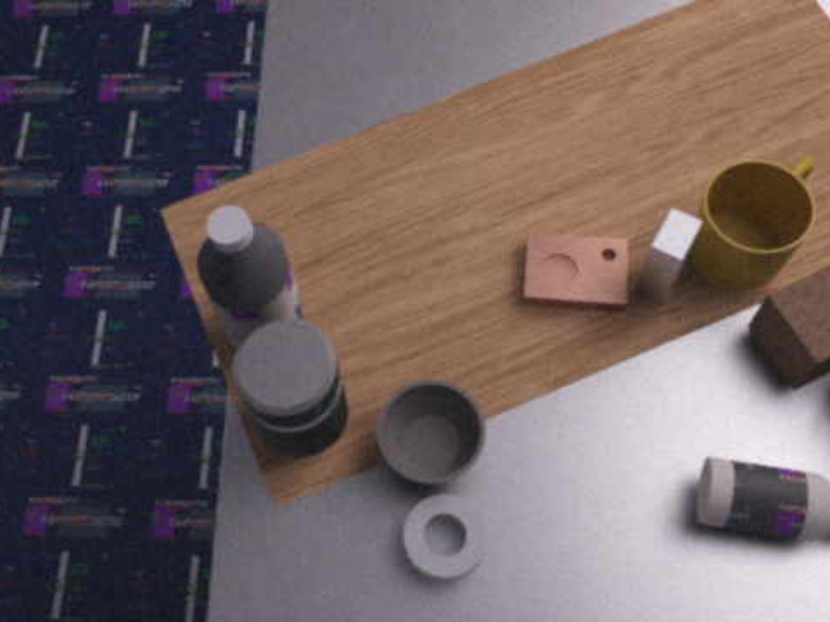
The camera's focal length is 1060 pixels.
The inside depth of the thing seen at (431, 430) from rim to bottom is 31mm.
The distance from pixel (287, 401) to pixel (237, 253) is 109mm.
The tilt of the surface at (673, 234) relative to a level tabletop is 0 deg.
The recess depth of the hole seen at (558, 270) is 4mm.
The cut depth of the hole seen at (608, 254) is 8mm.
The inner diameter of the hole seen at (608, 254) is 12mm.
